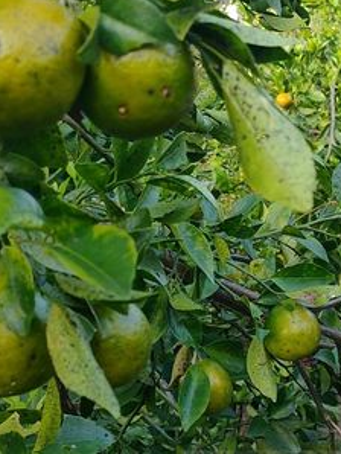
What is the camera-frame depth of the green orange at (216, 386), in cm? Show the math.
Edges: (206, 359), (217, 413)
Real size across the view ~ 6.3 cm
Apparent size = sqrt((217 - 206)**2 + (413 - 359)**2) = 55 px
Focal length ~ 970 px
Distance = focal length * real size / apparent size = 970 * 6.3 / 55 = 111.1 cm
